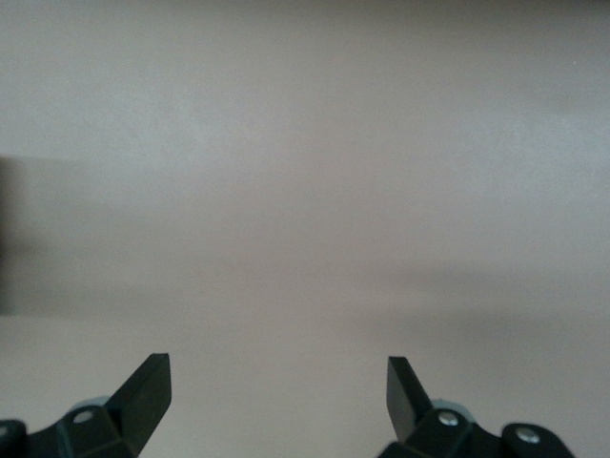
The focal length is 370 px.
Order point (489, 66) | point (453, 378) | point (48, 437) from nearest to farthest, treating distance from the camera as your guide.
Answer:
point (48, 437) → point (489, 66) → point (453, 378)

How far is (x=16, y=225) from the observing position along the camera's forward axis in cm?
57.9

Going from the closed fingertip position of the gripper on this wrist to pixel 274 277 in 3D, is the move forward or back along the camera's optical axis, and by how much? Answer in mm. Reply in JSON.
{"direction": "forward", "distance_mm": 412}

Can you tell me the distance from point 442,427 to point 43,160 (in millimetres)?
665

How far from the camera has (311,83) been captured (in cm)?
54.0

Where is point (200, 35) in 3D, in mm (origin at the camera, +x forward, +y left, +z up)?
(537, 157, 285)

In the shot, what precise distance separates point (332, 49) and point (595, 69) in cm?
37.8

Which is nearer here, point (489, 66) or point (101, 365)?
point (489, 66)

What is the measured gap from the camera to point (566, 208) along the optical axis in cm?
54.9

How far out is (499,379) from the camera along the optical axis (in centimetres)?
58.3

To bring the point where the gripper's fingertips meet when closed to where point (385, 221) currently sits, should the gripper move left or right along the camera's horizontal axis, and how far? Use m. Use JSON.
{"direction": "right", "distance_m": 0.129}

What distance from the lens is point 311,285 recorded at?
575 mm

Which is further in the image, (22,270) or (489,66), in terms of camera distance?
(22,270)

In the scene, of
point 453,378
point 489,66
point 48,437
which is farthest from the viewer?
point 453,378

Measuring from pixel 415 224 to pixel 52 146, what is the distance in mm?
568

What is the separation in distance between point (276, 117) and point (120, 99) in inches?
9.37

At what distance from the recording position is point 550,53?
0.52 metres

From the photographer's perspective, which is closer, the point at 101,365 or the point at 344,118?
the point at 344,118

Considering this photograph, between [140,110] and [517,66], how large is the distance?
558 millimetres

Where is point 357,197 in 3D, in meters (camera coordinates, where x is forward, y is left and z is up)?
(0.557, -0.076, 0.050)

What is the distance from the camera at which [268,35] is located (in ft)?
1.75

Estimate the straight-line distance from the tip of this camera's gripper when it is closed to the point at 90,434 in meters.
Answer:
0.08

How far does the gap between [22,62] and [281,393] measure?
25.48 inches

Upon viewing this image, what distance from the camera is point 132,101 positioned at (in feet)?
1.81

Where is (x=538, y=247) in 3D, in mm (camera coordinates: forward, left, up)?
(557, -353, -26)

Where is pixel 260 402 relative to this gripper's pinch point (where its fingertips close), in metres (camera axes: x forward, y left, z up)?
(0.437, 0.066, -0.221)

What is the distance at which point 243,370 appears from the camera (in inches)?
23.41
